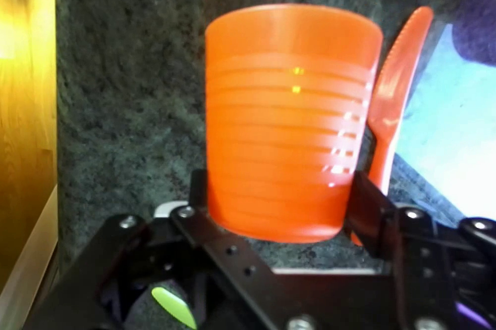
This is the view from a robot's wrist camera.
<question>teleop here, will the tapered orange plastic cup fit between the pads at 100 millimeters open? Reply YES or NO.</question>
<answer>YES</answer>
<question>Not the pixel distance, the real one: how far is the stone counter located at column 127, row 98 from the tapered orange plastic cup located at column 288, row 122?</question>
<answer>Straight line: 118 millimeters.</answer>
